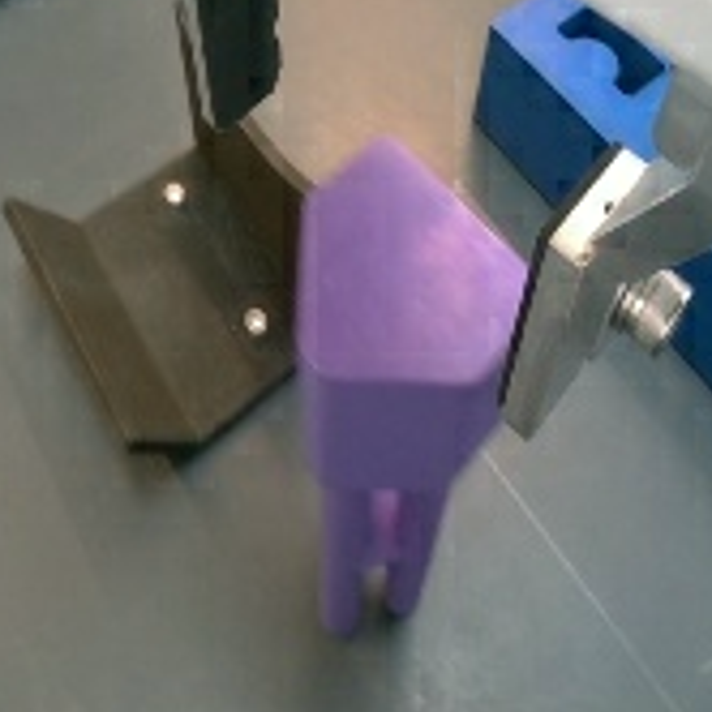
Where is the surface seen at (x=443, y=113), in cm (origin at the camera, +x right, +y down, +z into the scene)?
(5.1, -10.6, 39.2)

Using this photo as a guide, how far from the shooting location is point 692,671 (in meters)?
0.265

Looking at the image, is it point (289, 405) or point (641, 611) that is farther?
point (289, 405)

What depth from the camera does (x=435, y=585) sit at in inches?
10.81

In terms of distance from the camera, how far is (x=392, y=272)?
14.5 centimetres

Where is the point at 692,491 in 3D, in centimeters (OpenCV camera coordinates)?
(14.8, 4.5, 29.8)

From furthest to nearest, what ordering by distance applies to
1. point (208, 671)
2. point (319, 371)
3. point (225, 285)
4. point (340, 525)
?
point (225, 285)
point (208, 671)
point (340, 525)
point (319, 371)

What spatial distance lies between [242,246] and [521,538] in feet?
0.552

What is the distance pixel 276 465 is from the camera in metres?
0.293

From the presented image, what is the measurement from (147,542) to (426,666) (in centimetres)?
11.9

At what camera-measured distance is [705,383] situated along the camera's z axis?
322 mm

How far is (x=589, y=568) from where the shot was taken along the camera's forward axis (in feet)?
0.921

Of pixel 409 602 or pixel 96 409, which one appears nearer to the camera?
pixel 409 602

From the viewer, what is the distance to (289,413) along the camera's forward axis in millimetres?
304

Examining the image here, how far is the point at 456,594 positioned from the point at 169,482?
0.126m

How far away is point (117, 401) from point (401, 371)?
16.6cm

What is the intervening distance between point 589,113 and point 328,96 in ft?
0.490

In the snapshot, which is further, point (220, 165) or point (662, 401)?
point (220, 165)

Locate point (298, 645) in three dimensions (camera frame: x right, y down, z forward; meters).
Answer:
(-0.023, 0.085, 0.262)

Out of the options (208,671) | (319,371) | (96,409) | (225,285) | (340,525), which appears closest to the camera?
(319,371)

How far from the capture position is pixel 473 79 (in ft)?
1.333

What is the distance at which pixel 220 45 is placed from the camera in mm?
143

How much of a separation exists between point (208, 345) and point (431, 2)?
0.242 metres
